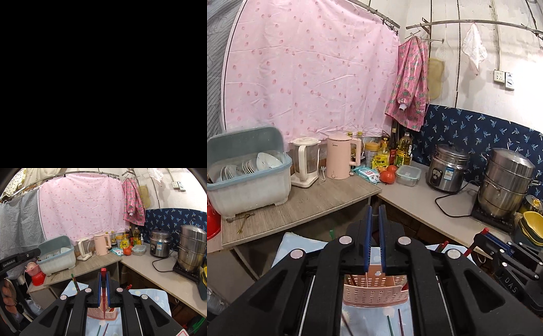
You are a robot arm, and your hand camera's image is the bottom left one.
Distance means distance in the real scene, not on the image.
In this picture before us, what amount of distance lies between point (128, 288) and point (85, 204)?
97.4cm

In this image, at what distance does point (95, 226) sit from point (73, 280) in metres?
0.79

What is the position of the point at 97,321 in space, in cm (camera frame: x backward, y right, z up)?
(-30.8, -3.7, -34.2)

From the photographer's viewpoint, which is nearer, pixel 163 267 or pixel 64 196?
pixel 163 267

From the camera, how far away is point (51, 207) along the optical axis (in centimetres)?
64.9

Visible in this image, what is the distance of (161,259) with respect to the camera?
665 millimetres

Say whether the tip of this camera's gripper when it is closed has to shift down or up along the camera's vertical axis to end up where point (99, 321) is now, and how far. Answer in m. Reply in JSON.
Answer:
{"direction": "down", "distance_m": 0.304}

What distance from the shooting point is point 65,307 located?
0.06 metres

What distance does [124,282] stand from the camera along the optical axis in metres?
1.07

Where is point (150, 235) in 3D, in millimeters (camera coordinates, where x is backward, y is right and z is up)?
(-736, 495, 211)

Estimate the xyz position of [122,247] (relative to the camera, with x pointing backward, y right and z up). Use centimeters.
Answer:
(-99.2, 23.0, 9.5)

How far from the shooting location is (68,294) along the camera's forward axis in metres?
0.50

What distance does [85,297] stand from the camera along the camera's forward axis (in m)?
0.07

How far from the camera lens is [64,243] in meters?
0.80

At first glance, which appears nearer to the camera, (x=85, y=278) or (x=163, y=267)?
(x=163, y=267)

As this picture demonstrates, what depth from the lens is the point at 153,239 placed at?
0.69 m

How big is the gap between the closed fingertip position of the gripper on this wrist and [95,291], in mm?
50

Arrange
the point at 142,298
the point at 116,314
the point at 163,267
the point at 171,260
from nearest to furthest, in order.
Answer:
the point at 142,298 → the point at 116,314 → the point at 163,267 → the point at 171,260

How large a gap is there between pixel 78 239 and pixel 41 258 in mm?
487

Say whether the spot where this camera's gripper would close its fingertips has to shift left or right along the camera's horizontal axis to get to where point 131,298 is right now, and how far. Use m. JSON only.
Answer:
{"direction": "right", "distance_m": 0.024}

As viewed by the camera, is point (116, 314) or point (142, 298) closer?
point (142, 298)

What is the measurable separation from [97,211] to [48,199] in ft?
2.15

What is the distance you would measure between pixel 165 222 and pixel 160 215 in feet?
0.36

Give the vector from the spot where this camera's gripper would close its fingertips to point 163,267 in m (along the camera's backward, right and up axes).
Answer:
(-0.424, 0.519, -0.071)

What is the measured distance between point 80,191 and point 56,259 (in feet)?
2.75

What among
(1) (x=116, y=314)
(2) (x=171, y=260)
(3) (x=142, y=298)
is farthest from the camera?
(2) (x=171, y=260)

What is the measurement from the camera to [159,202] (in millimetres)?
717
